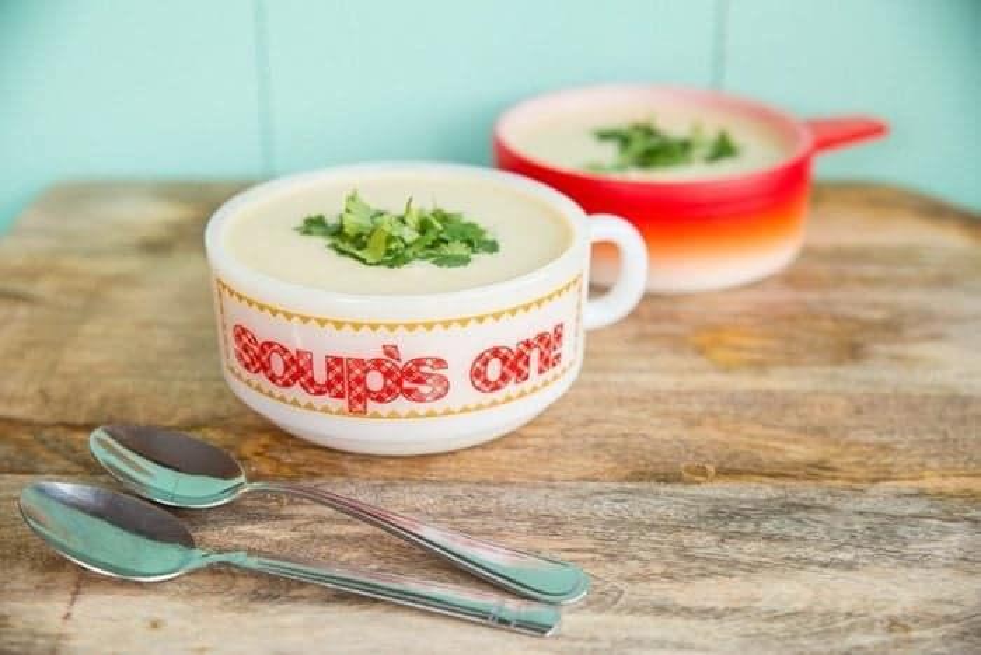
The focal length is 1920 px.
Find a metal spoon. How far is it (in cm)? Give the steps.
Location: (175, 554)
Opposite edges: (24, 512), (558, 622)
Apparent size = √((558 − 24)² + (622 − 512)²) = 545 px
True size ≈ 15.7 cm
Depth = focal length × true size / apparent size = 1920 × 15.7 / 545 = 55.3 cm
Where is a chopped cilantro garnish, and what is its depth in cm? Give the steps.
Location: (400, 234)
Opposite edges: (297, 226), (496, 243)
Apparent size = √((496 − 297)² + (243 − 226)²) = 200 px
True size ≈ 6.4 cm
Depth = focal length × true size / apparent size = 1920 × 6.4 / 200 = 61.4 cm
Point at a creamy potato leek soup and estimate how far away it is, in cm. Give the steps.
Location: (397, 234)
Opposite edges: (226, 237), (571, 232)
Apparent size = √((571 − 226)² + (237 − 232)²) = 345 px
True size ≈ 11.1 cm
Depth = focal length × true size / apparent size = 1920 × 11.1 / 345 = 61.8 cm
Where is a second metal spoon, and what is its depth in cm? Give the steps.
Location: (227, 480)
Opposite edges: (88, 442), (585, 589)
Apparent size = √((585 − 88)² + (589 − 442)²) = 518 px
True size ≈ 15.7 cm
Depth = focal length × true size / apparent size = 1920 × 15.7 / 518 = 58.2 cm
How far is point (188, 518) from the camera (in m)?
0.577
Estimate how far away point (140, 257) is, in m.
0.744
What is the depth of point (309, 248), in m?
0.616
